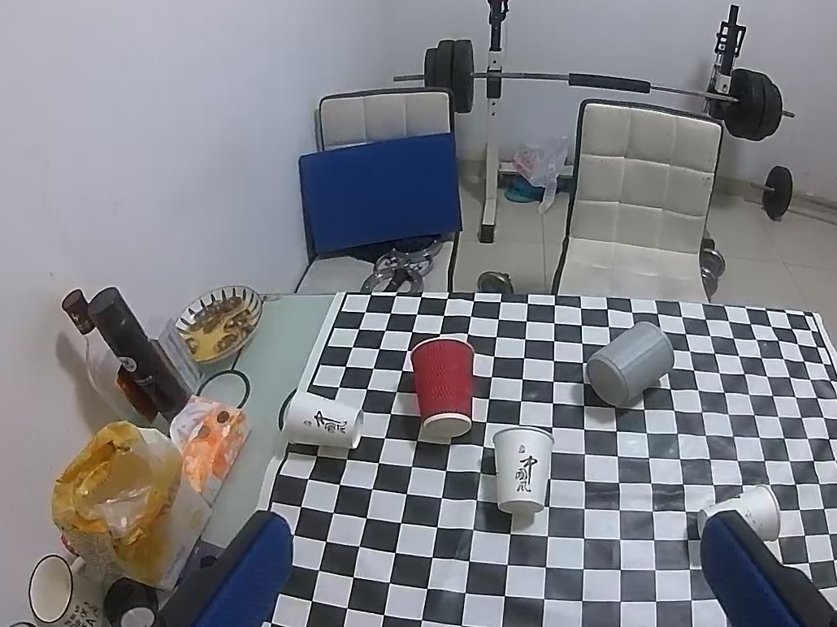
In photo terms, if a rope tied to the barbell rack at 596,83 is pulled leftwards, does the barbell rack at 596,83 move toward the centre or away from the centre?
Toward the centre

Looking from the bottom of the picture upward, is the white printed cup at 523,471 seen earlier than the grey cup at 631,363?
Yes

If the camera image is displayed rotated a half-turn, which side, right or left, would the grey cup at 631,363 be on relative to the red cup at 442,387?
Left

If this photo were rotated 90 degrees clockwise, would the red cup at 442,387 be above or below the grey cup at 631,363?
Above

